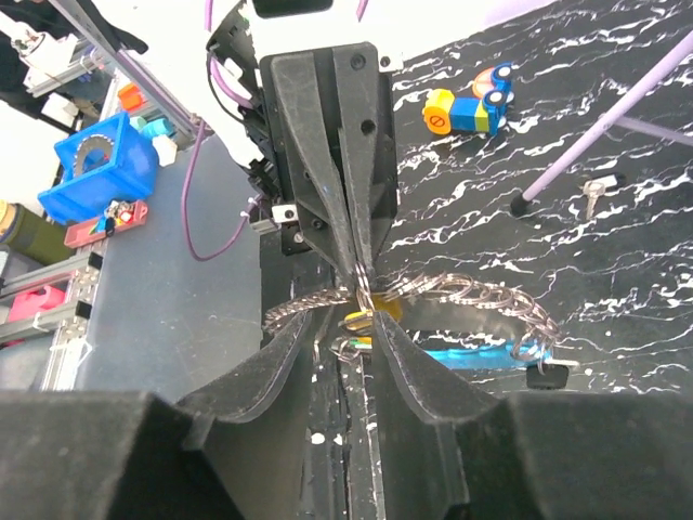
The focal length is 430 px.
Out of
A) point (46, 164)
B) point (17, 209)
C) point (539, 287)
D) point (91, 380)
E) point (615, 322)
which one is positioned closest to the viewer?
point (615, 322)

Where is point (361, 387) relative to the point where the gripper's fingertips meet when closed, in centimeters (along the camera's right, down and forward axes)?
(2.0, 13.8, 39.7)

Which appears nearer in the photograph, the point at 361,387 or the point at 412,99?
the point at 361,387

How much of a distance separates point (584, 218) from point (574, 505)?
0.580 meters

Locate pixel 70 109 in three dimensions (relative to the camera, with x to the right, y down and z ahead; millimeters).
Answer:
(-1129, -631, 1716)

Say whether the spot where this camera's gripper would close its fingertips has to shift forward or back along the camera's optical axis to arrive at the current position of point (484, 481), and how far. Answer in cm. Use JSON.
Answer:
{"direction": "back", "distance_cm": 10.8}

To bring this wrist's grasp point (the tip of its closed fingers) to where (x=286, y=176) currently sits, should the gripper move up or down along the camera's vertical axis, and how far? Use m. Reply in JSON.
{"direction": "up", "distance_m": 0.072}

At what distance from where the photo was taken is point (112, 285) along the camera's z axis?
823mm

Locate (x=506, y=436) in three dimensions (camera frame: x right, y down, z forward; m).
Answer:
(0.014, 0.015, 0.036)

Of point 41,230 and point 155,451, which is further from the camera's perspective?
point 41,230

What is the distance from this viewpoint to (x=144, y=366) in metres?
0.700

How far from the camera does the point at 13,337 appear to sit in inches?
33.84

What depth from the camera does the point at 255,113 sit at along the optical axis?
1.178 ft

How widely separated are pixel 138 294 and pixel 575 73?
2.688 feet

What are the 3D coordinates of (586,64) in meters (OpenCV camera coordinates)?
(0.357, -0.298, 0.626)

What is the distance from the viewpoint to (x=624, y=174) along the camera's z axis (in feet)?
1.751

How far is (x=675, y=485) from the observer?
29mm

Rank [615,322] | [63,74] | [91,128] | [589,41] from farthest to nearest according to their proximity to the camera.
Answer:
[63,74] → [91,128] → [589,41] → [615,322]

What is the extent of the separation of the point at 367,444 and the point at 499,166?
1.374 feet

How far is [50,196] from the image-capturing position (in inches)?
33.85

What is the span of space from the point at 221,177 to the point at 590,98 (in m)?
0.644

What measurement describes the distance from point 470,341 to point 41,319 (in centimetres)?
81.2

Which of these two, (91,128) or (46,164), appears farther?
(46,164)

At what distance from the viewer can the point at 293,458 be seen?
0.096 metres

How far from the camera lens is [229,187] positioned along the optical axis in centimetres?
81.3

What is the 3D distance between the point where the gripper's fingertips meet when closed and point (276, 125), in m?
0.130

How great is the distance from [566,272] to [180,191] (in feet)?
2.372
